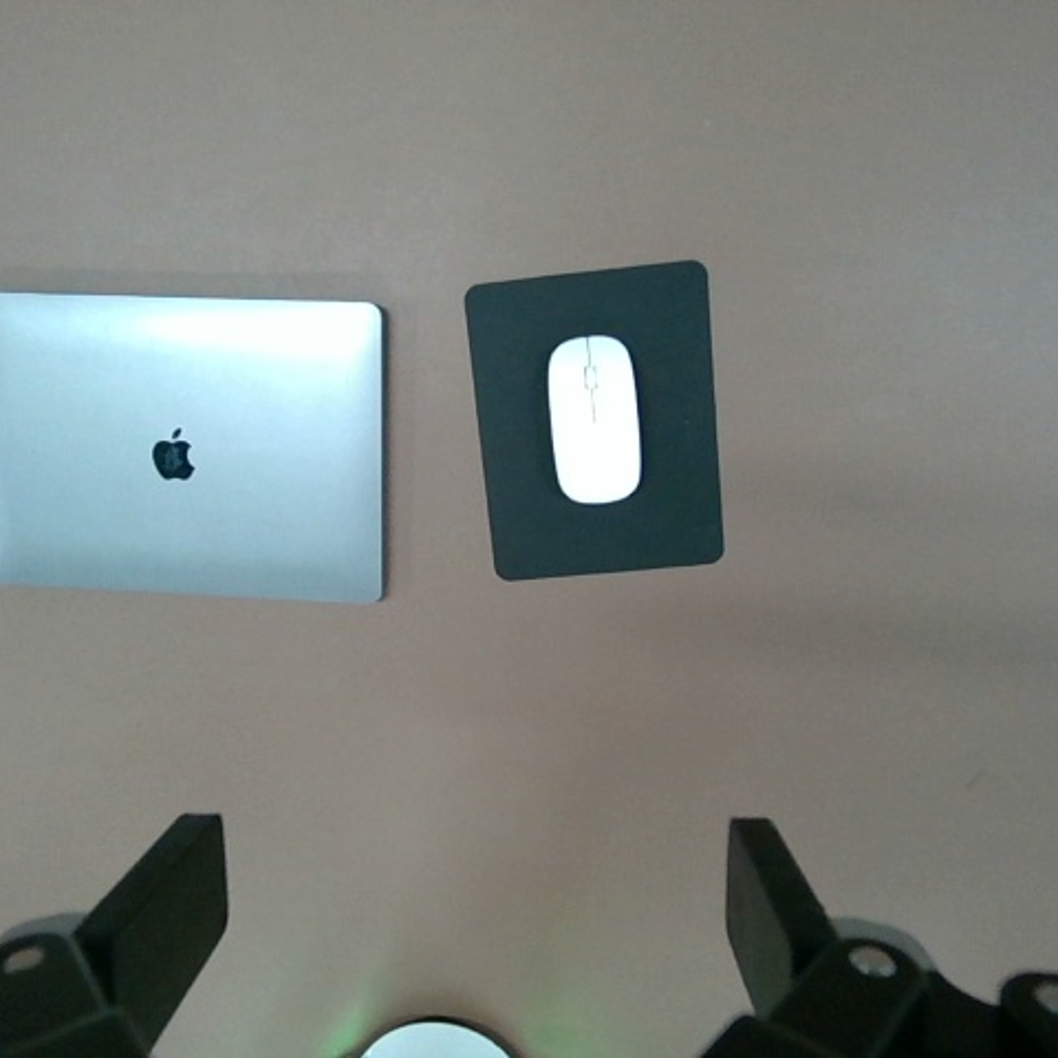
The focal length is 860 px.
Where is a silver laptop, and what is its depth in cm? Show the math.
Pixel: (166, 441)
Edge pixels: (165, 591), (174, 298)
Apparent span = sqrt((174 - 165)**2 + (591 - 298)**2) = 293 px
Physical span ~ 21.3 cm
Distance from the camera = focal length * physical span / apparent span = 860 * 21.3 / 293 = 62.5 cm
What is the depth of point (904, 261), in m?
0.563
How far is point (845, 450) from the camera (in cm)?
59.1
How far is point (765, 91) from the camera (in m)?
0.547
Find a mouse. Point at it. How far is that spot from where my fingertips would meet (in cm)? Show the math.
Where the fingertips would meet: pixel (475, 861), depth ~ 16.4 cm
Mouse: pixel (594, 402), depth ~ 56.9 cm
Ahead = object depth - fingertip depth = 56.9 - 16.4 = 40.5 cm
Right of the fingertips ~ 5.3 cm
Down from the fingertips ~ -15.3 cm
Distance = sqrt(ahead**2 + right**2 + down**2) = sqrt(40.5**2 + 5.3**2 + (-15.3)**2) = 43.6 cm
